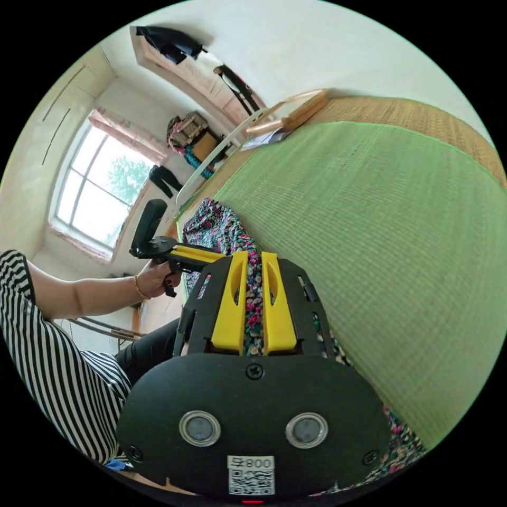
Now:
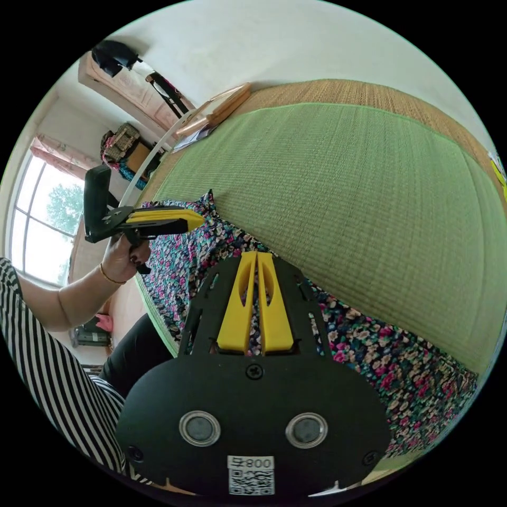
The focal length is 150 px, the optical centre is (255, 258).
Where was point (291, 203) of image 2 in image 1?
[375, 262]
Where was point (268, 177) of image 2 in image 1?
[353, 216]
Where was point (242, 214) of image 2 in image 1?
[315, 255]
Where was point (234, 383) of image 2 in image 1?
on the gripper
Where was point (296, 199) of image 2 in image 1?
[382, 259]
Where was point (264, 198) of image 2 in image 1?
[345, 244]
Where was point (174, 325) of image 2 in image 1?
hidden
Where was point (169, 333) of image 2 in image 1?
hidden
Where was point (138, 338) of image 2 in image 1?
[168, 336]
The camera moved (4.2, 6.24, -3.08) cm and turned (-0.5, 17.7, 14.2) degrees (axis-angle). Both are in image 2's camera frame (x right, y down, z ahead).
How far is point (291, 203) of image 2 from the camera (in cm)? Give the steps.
Same point in image 1: (375, 262)
Lens distortion: too large to triangulate
Depth by eye ~ 23.6 cm
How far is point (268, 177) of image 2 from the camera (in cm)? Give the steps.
Same point in image 1: (353, 216)
Lens distortion: too large to triangulate
Depth by eye ~ 27.3 cm
